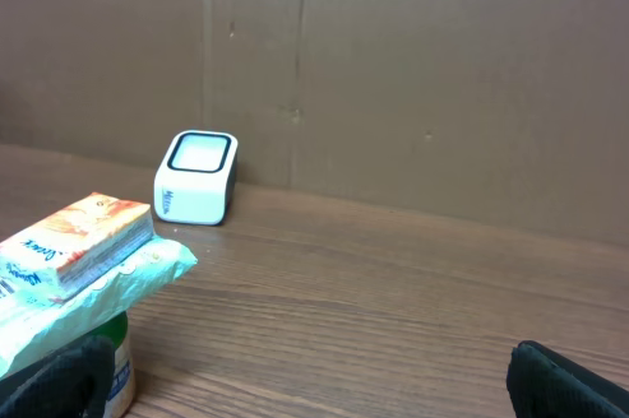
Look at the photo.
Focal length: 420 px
Prompt: how far ahead along the gripper direction is the teal pack
Measure in m. Roughly is fine.
Response: Roughly 0.09 meters.

Prompt: Where's the teal pack relative to the claw, left or right?
Response: Left.

